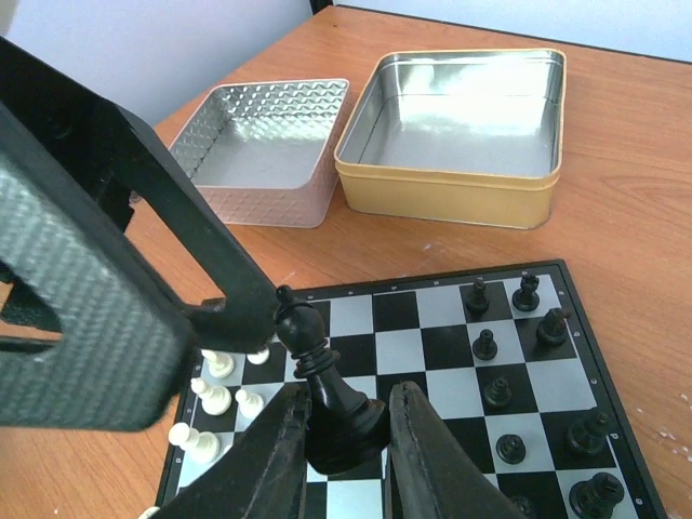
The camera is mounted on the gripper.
The camera is separated from the point at (x=208, y=315) by 0.110 m.
The actual distance between the point at (x=575, y=103) and the point at (x=461, y=150) is close to 0.135 m.
From where the picture was taken, the point at (x=575, y=103) is about 0.434 m away.
Looking through the camera, the point at (x=441, y=21) is about 0.634 m away.
The distance separating the point at (x=208, y=315) and the point at (x=441, y=21) is roughly 0.668 m.
